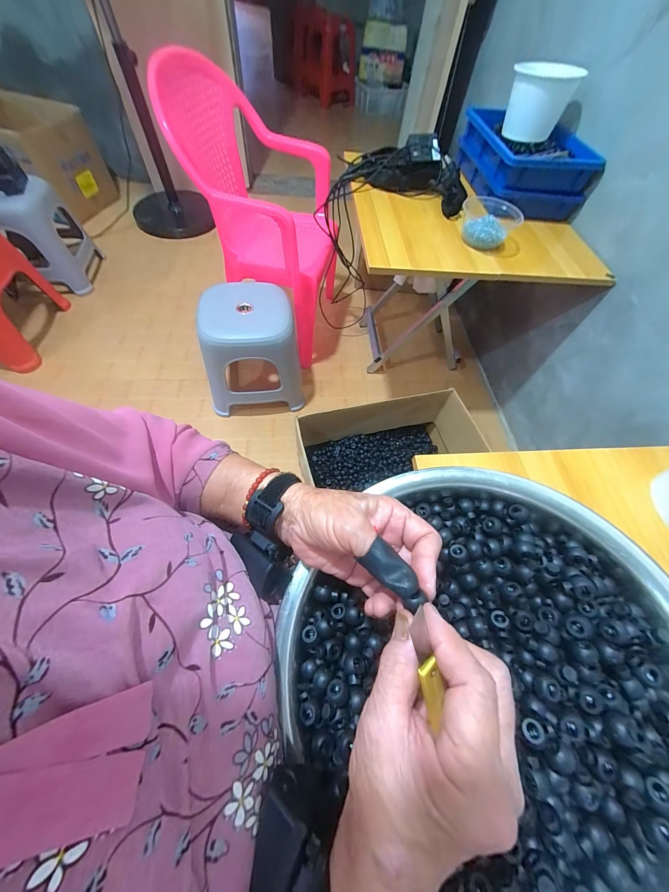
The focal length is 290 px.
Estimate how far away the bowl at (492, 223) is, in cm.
68.7
